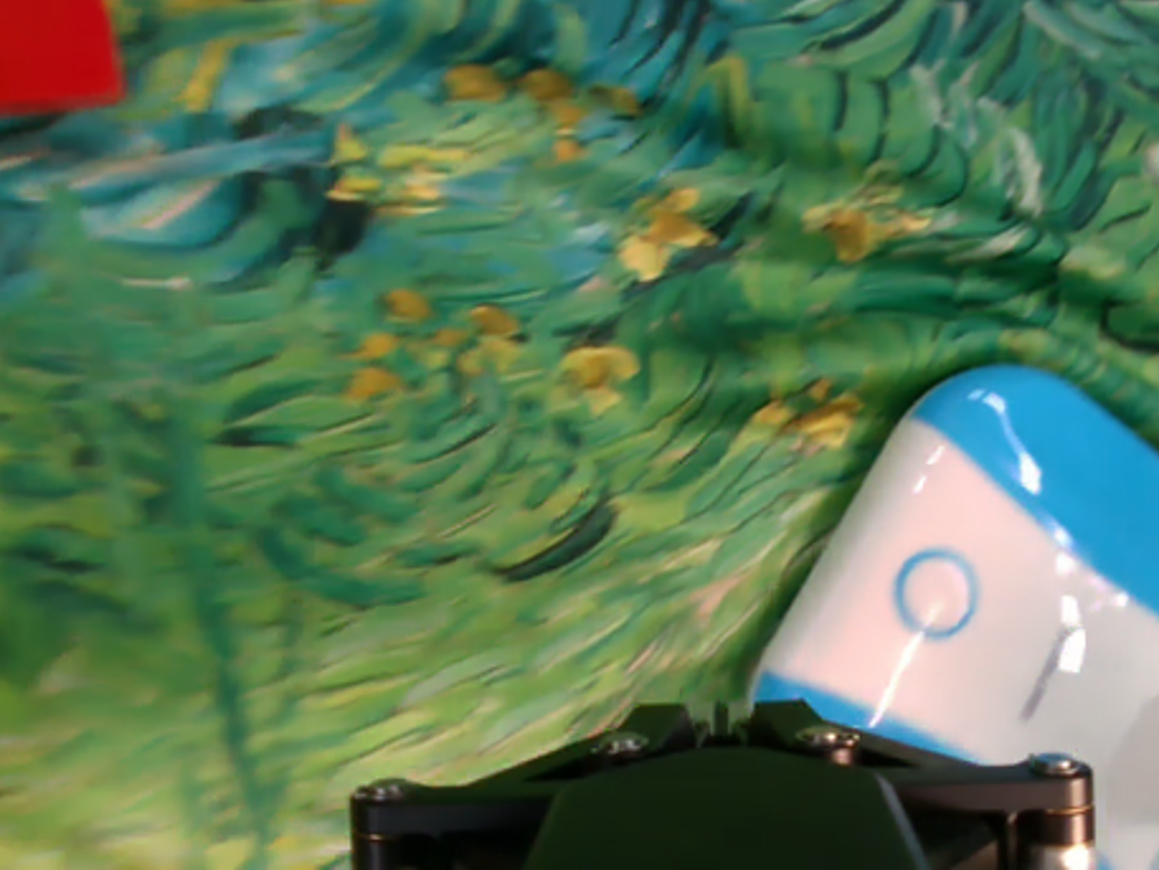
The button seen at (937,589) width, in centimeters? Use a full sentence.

The button seen at (937,589) is roughly 2.5 cm across.

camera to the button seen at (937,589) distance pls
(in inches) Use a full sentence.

The depth of the button seen at (937,589) is 13.6 in.

